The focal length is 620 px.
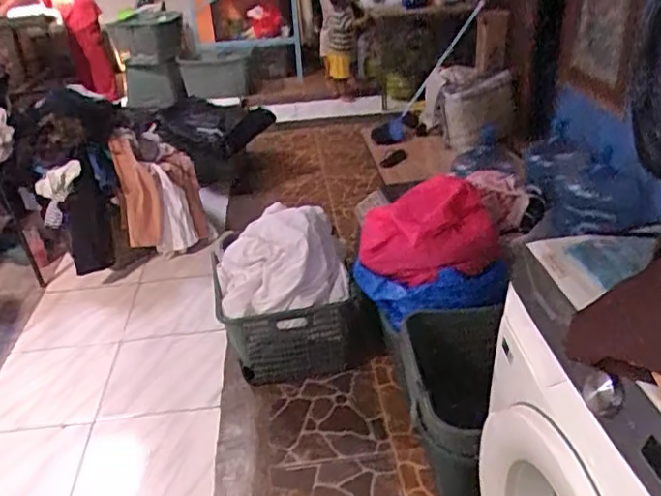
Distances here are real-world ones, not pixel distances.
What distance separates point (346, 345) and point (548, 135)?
131.8 centimetres

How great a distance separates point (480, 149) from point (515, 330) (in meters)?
1.607

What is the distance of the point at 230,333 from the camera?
71.96 inches

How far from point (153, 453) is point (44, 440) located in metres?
0.399

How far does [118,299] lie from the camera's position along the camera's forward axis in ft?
8.746

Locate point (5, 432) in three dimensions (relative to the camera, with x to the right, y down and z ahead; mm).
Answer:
(-1039, 589, 1964)

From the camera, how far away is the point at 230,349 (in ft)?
6.171

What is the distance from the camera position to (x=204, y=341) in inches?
86.62

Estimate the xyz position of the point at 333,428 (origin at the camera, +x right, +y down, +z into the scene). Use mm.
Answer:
(9, 533, 1815)

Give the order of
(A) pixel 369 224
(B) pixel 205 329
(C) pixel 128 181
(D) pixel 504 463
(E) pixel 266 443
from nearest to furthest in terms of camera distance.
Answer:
(D) pixel 504 463 → (A) pixel 369 224 → (E) pixel 266 443 → (B) pixel 205 329 → (C) pixel 128 181

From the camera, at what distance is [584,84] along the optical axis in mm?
2441

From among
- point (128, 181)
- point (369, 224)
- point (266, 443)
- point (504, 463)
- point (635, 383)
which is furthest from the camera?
point (128, 181)

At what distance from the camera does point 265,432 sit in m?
1.817

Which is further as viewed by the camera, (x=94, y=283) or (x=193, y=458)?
(x=94, y=283)

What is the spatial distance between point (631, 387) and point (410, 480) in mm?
1009

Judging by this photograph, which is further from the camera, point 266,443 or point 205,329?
point 205,329

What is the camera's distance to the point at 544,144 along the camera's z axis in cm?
256.8

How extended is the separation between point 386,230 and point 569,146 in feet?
4.481

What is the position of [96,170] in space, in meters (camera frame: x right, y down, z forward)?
(-1.025, -0.341, 2.692)

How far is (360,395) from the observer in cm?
185.6

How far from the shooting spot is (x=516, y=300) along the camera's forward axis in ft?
3.117

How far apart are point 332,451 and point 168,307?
3.207 feet

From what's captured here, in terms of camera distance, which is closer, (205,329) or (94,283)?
(205,329)
